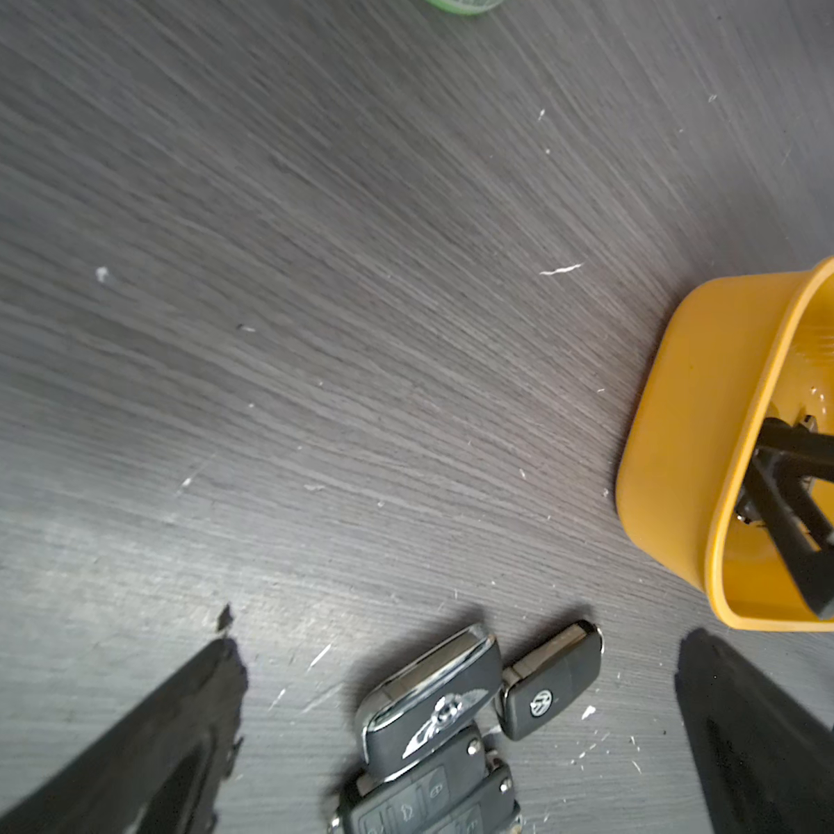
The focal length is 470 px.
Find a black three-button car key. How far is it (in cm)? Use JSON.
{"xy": [558, 670], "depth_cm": 22.7}
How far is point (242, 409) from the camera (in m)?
0.144
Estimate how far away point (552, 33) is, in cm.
17.7
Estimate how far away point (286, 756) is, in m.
0.175
